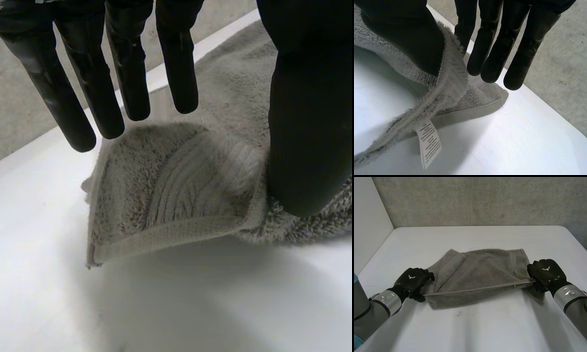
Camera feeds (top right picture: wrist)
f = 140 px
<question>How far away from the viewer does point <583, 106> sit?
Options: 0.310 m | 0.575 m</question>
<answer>0.575 m</answer>
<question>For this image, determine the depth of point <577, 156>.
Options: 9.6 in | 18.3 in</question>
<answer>18.3 in</answer>
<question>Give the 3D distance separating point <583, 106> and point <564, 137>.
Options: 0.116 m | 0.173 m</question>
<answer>0.173 m</answer>
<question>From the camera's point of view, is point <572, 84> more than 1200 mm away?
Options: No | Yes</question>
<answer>No</answer>
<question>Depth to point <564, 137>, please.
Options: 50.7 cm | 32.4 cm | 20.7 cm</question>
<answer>50.7 cm</answer>
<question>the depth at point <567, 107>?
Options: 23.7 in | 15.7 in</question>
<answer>23.7 in</answer>
